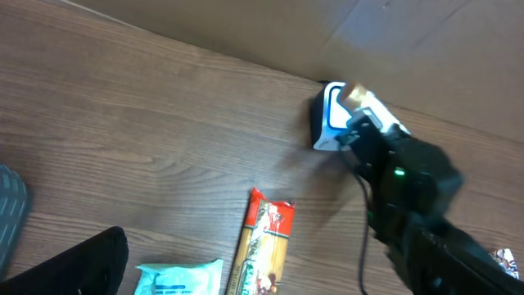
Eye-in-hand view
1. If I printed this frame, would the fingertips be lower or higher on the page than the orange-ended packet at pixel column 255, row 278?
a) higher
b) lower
a) higher
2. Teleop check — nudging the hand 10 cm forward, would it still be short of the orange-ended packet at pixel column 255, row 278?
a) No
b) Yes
b) Yes
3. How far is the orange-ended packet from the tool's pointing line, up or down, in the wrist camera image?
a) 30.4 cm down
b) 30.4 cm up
a) 30.4 cm down
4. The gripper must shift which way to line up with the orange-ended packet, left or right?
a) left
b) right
a) left
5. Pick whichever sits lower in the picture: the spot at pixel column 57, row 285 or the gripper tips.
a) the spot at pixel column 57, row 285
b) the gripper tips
a) the spot at pixel column 57, row 285
